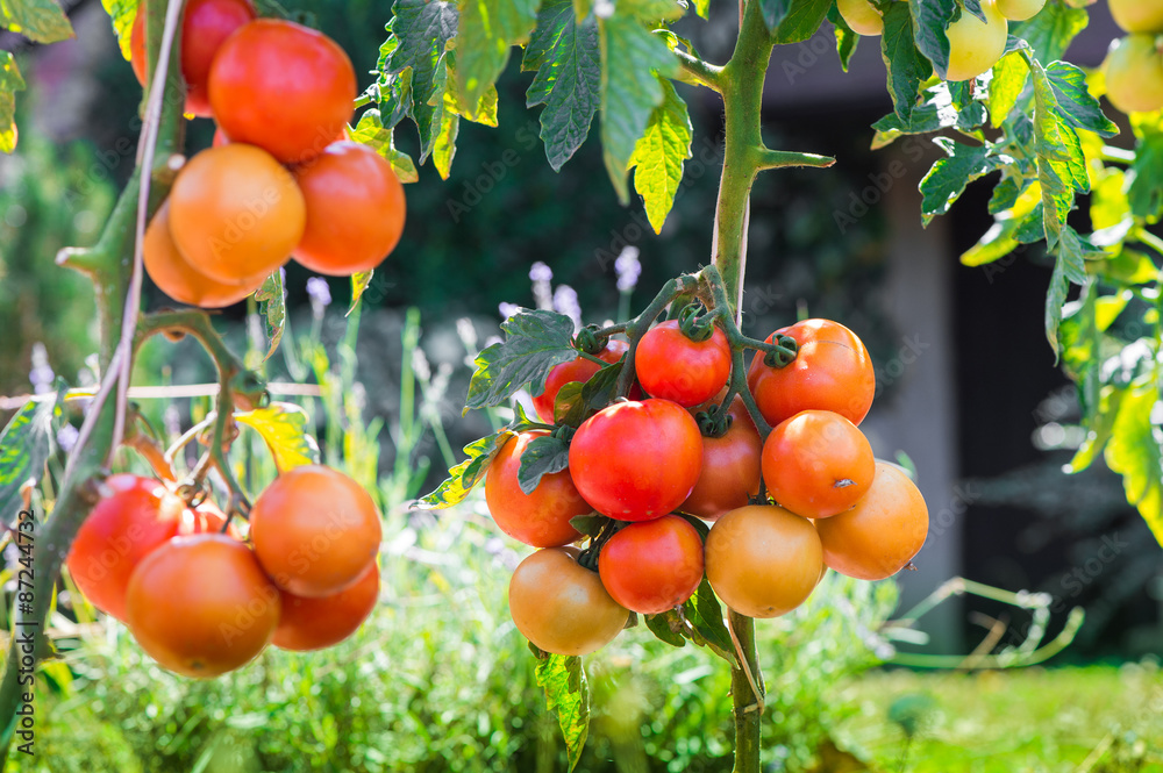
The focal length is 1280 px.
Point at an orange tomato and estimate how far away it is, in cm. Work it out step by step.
Position in the image: (235, 213)
Edge pixels: (213, 148), (257, 276)
Apparent size = sqrt((257 - 213)**2 + (276 - 148)**2) = 135 px
True size ~ 5.8 cm
Depth = focal length * true size / apparent size = 1280 * 5.8 / 135 = 55.0 cm
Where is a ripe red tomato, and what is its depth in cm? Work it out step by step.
Position in the image: (201, 605)
Edge pixels: (126, 598), (278, 613)
Apparent size = sqrt((278 - 126)**2 + (613 - 598)**2) = 153 px
True size ~ 6.4 cm
Depth = focal length * true size / apparent size = 1280 * 6.4 / 153 = 53.5 cm
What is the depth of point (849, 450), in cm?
65.2
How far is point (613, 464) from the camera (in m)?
0.657
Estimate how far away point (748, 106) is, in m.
0.765
